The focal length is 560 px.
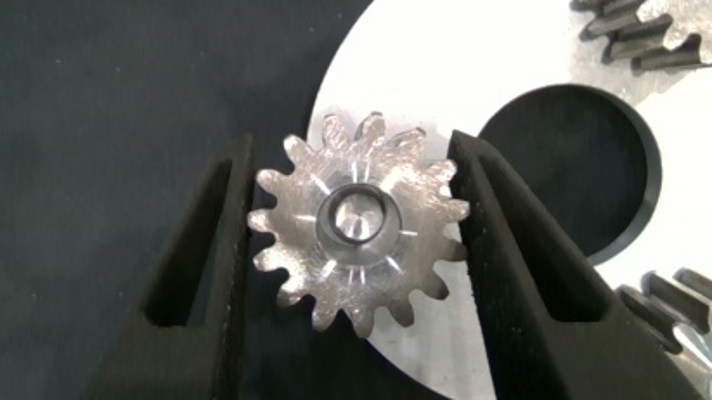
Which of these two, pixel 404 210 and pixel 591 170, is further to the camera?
pixel 591 170

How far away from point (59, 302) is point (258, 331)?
0.07 m

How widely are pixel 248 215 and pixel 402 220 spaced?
0.03 meters

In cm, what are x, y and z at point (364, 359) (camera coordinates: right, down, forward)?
(0.2, 4.8, 17.2)

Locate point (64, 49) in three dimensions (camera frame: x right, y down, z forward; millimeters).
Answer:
(-87, -45, 159)

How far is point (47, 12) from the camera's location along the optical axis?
0.16m

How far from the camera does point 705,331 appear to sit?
0.430ft

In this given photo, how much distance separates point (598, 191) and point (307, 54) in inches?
3.48

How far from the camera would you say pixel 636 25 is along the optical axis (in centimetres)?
13.1

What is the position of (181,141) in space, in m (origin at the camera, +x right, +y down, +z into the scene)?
(-0.052, -0.018, 0.163)

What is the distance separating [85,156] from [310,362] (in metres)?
0.09

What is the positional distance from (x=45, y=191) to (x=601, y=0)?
164mm

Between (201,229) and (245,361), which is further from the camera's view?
(245,361)

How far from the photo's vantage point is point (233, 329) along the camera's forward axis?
8.4 cm

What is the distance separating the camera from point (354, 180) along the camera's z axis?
10.3 cm

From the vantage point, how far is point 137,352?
0.07 metres

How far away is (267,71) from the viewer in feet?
0.52

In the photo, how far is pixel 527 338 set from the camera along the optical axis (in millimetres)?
83

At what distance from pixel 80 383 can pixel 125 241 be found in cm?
5.2

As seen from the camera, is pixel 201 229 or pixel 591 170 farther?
pixel 591 170

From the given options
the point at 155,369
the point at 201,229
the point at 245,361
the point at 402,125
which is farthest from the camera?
the point at 245,361

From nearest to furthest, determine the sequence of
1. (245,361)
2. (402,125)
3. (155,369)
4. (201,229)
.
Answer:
1. (155,369)
2. (201,229)
3. (402,125)
4. (245,361)

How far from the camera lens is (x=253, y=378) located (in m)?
0.17
